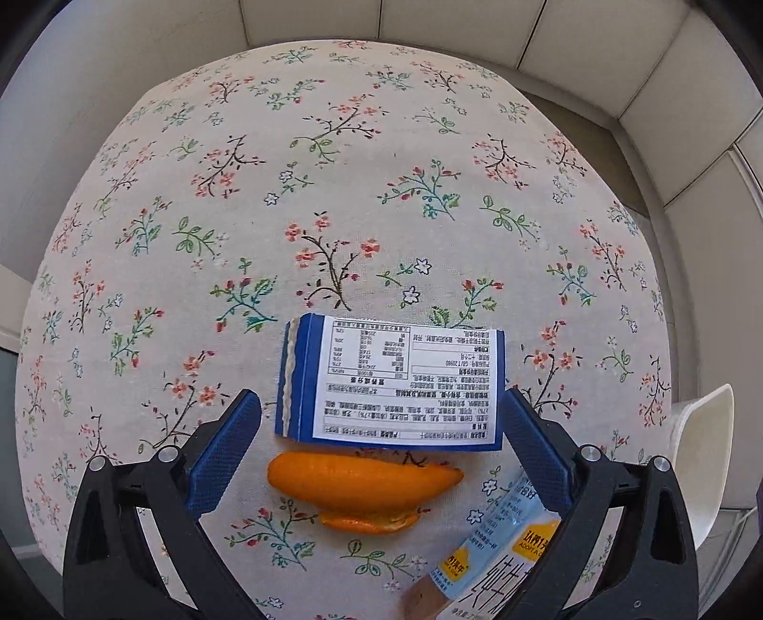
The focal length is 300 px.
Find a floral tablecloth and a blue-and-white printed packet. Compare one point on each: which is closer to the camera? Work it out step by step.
Floral tablecloth: at (334, 191), depth ≈ 16.7 cm
Blue-and-white printed packet: at (396, 382), depth ≈ 12.2 cm
Depths: 12.2 < 16.7
Closer to the camera: blue-and-white printed packet
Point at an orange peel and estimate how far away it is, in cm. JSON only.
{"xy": [358, 484], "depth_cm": 10.5}
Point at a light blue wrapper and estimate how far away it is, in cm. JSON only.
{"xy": [497, 544], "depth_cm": 9.1}
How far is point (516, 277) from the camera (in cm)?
16.0
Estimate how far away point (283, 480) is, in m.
0.105
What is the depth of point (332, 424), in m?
0.115
